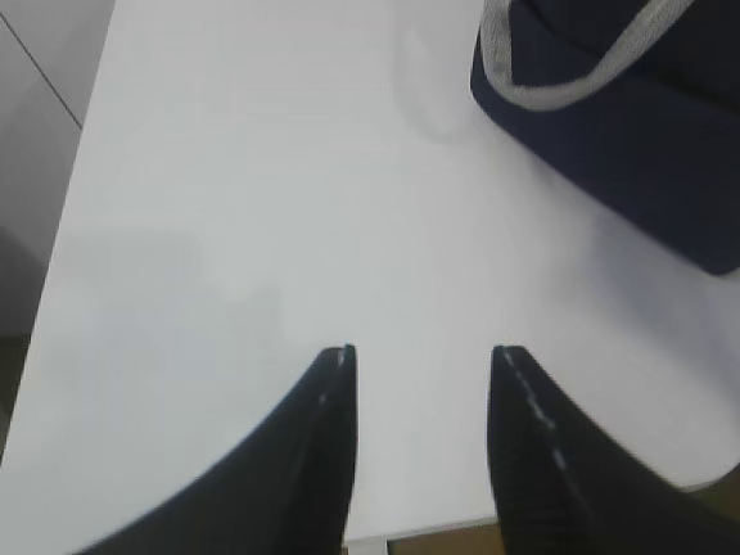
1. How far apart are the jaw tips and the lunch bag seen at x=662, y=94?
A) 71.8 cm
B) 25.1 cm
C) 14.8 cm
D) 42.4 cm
B) 25.1 cm
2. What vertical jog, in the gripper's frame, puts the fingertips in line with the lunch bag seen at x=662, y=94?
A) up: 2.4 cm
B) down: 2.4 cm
A) up: 2.4 cm
